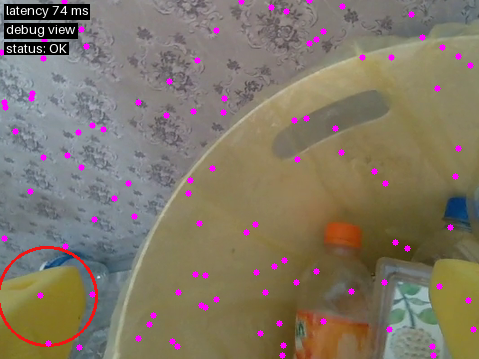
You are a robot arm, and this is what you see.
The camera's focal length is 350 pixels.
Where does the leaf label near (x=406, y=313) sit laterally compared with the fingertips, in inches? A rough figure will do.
right by 3
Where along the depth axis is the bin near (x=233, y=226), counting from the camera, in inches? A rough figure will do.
10
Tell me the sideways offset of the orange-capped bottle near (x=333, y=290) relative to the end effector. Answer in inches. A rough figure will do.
right by 2
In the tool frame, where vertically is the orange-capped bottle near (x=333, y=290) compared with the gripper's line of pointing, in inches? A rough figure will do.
down by 5
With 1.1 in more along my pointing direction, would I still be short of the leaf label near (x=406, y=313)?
Yes
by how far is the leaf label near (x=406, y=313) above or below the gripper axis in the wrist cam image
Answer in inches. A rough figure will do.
down by 4
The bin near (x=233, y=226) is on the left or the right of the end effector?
left
